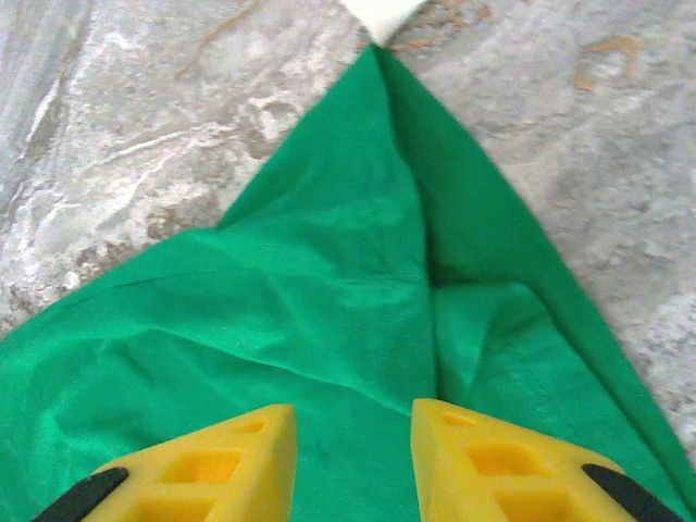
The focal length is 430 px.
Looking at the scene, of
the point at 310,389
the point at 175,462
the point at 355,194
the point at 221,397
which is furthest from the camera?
the point at 221,397

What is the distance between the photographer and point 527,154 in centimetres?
11.3

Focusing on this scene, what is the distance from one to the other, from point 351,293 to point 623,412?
0.265ft

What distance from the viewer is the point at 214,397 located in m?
0.19

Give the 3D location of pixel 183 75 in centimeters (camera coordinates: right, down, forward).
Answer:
(-6.7, -7.5, 17.1)

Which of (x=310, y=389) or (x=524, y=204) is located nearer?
(x=524, y=204)

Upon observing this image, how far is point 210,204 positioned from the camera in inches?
6.90

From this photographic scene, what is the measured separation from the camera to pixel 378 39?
0.413ft

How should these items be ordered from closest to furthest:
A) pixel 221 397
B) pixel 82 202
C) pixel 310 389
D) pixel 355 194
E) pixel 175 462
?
pixel 175 462 < pixel 355 194 < pixel 310 389 < pixel 221 397 < pixel 82 202

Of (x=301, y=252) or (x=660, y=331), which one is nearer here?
(x=660, y=331)

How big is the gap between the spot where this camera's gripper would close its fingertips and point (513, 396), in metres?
0.05

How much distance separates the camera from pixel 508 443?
71 millimetres

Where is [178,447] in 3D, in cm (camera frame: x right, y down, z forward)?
(-2.9, 3.1, 7.1)

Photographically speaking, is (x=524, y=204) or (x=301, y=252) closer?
(x=524, y=204)

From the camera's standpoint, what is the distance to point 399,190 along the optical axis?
4.98 inches

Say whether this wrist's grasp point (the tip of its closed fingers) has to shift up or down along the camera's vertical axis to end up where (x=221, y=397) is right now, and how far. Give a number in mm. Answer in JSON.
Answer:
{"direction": "down", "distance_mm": 24}

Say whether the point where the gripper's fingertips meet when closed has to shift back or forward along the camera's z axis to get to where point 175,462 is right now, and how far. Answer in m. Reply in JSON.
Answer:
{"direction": "back", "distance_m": 0.025}

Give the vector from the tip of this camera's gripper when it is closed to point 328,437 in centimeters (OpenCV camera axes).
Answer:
(-0.9, 3.1, 6.7)

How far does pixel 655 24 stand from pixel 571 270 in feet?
0.20

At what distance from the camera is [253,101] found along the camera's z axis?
15.6cm

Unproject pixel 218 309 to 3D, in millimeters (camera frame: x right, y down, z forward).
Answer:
(-52, 19, 167)

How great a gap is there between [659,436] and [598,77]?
0.09 metres

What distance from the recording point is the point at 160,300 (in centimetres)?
18.2

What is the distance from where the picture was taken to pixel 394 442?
0.479 ft

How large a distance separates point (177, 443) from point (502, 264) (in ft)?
0.29

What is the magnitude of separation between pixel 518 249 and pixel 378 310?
0.148 feet

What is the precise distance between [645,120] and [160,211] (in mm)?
181
